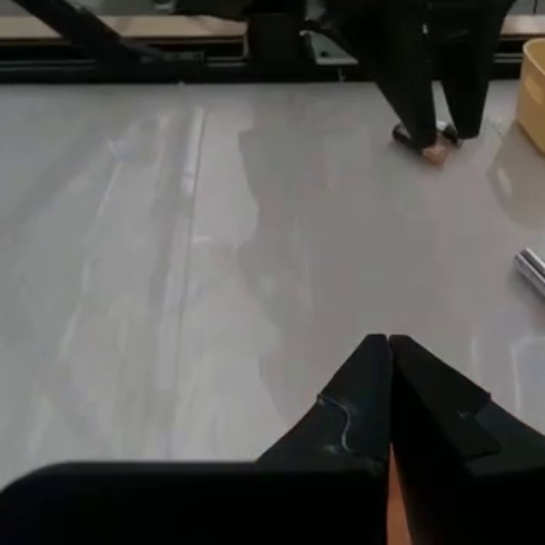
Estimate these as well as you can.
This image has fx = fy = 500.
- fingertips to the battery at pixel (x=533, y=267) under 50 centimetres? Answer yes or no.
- yes
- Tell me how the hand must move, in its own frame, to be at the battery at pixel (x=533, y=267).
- right by 10.6 centimetres, down by 4.7 centimetres, forward by 18.4 centimetres
